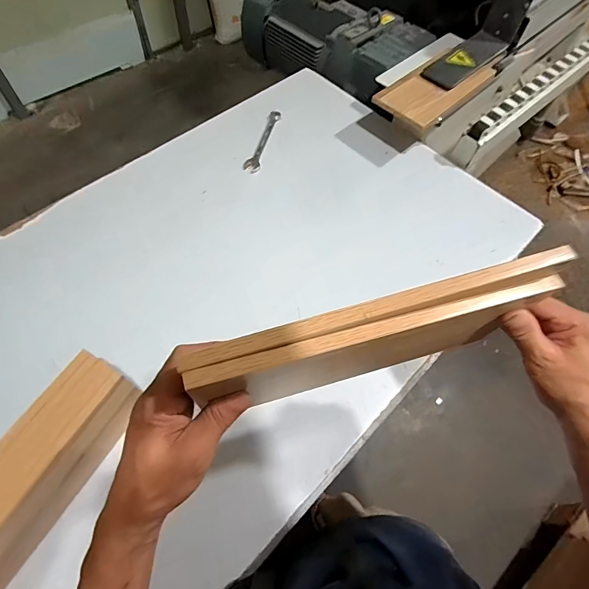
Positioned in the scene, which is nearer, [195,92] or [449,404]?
[449,404]

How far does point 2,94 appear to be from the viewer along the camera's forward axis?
2.038 m

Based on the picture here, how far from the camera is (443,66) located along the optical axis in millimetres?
850

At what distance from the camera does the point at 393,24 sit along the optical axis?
1.032m

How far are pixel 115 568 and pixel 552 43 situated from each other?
184.6cm

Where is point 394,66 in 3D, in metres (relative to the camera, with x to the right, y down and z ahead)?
(0.243, -0.556, 0.901)

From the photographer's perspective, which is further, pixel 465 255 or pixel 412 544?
pixel 465 255

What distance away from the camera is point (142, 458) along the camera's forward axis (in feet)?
0.821

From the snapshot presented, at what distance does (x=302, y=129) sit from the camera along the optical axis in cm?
86.6

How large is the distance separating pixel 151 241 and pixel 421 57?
2.609 feet

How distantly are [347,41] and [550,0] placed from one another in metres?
0.619

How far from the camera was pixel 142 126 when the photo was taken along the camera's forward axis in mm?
2343

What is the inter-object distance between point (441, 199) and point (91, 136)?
2.227 meters

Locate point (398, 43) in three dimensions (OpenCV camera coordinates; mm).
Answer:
(278, -666, 982)

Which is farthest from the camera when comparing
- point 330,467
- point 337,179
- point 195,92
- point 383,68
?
point 195,92

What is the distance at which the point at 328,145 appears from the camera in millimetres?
849

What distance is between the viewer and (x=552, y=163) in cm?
228.4

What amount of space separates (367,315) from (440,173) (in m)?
0.705

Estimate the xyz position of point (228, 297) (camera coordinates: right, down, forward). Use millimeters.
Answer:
(-141, 6, 795)

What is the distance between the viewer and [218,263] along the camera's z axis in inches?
30.97

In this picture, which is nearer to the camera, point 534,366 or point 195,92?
point 534,366

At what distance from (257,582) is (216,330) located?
0.458m

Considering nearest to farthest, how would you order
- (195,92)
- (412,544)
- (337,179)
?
(412,544)
(337,179)
(195,92)
